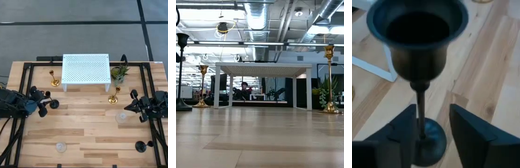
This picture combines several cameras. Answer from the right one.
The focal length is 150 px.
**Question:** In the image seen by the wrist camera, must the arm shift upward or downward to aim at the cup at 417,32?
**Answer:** I'd say up.

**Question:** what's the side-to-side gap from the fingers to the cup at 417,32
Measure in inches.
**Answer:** Something like 0.5 inches to the left.

